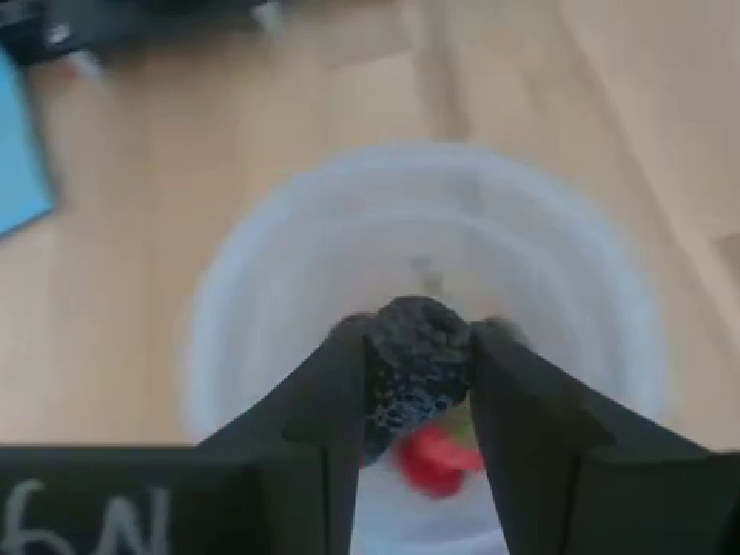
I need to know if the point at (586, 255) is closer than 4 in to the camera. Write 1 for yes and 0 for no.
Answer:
0
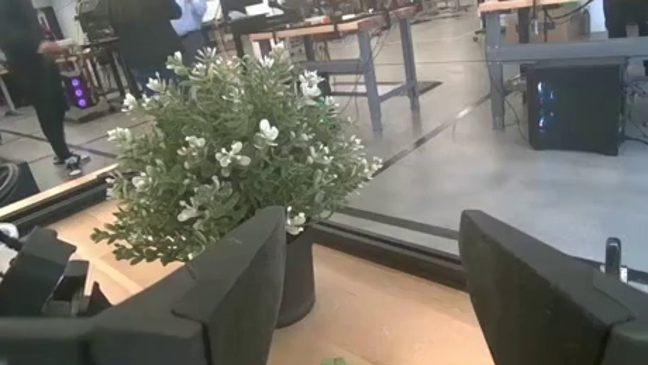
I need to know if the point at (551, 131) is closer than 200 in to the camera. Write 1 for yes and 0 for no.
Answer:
1
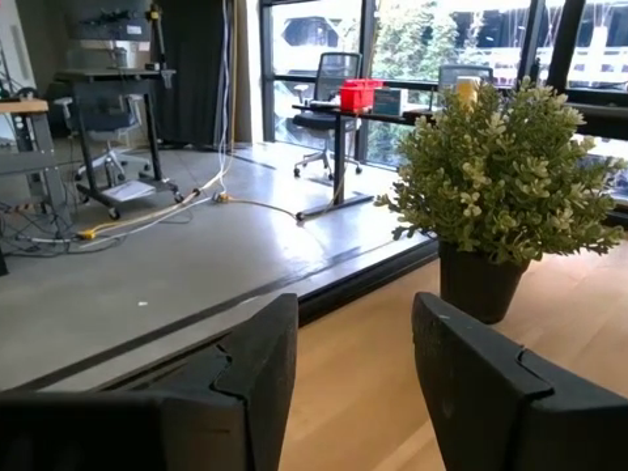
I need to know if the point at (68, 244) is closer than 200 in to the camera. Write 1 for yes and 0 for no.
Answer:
1
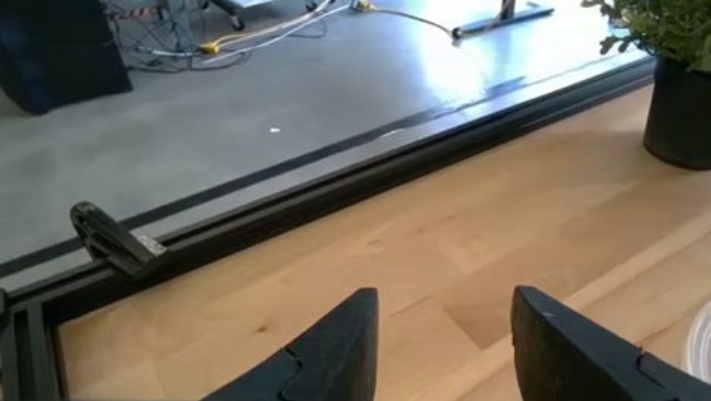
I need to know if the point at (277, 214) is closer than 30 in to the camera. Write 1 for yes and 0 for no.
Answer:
1
